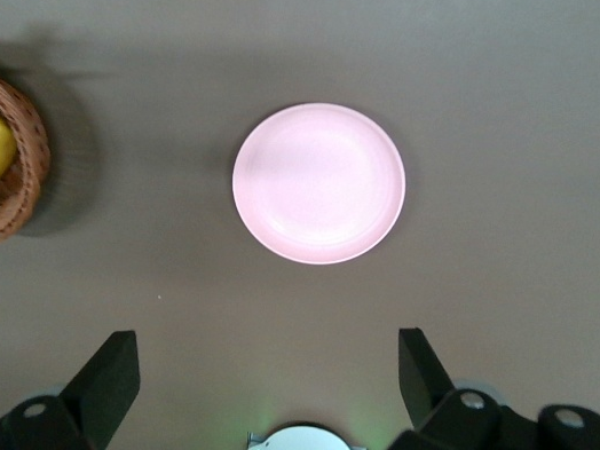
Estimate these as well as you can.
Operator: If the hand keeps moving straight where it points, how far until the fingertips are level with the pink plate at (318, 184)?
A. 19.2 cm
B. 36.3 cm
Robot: B
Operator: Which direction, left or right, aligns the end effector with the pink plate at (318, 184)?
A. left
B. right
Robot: B
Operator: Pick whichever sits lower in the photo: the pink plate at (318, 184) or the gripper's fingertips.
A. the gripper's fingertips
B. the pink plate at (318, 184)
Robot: A
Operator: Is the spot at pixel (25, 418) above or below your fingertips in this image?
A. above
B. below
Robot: B
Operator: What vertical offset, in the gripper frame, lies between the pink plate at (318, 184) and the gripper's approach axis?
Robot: 0.8 cm up
